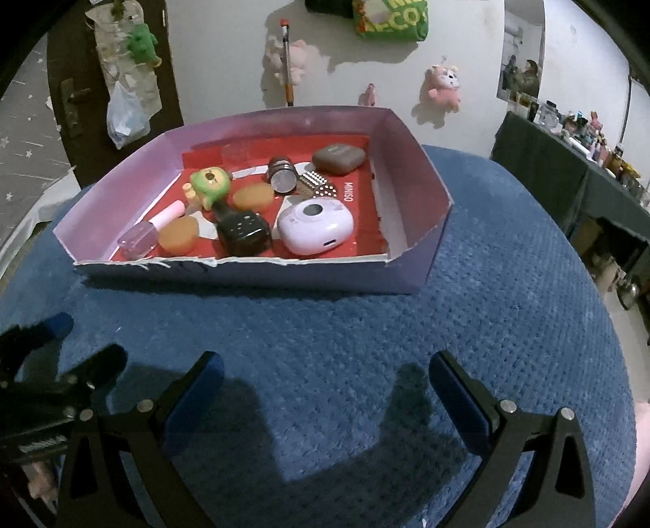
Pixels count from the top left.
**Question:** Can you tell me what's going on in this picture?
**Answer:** A black gripper is held over a blue fabric-covered surface, facing a shallow purple box of small items, with a white wall and a cluttered table behind.

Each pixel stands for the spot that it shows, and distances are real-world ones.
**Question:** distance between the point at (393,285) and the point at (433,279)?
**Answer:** 0.038 meters

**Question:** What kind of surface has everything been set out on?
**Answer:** It is a rounded surface covered in blue textured fabric.

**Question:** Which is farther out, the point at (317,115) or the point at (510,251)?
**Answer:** the point at (317,115)

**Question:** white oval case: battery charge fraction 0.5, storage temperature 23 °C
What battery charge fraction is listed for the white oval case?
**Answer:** It's listed as 0.5.

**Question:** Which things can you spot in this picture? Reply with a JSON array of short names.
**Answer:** ["purple cardboard box", "white oval case", "grey stone-like object", "green and yellow toy figure", "black rounded object", "pink-capped tube", "tan oval objects", "blue textured round surface", "black gripper jaws", "pink plush toy on the wall", "mirror", "table with a dark green cloth"]

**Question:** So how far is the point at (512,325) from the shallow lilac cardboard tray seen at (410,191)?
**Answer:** 0.120 meters

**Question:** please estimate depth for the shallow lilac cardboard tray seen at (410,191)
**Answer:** 0.167 meters

